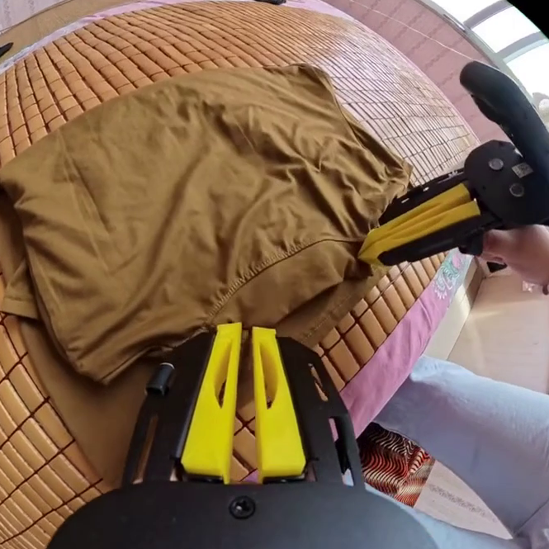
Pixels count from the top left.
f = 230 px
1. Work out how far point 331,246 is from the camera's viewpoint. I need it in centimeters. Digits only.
23.4
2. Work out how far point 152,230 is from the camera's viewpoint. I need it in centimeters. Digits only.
18.0
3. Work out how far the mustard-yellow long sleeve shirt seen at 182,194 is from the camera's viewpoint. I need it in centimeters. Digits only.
19.3
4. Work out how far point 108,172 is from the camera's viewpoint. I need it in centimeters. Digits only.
17.1
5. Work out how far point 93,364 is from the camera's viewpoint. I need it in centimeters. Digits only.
13.7
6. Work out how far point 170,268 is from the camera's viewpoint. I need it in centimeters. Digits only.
17.8
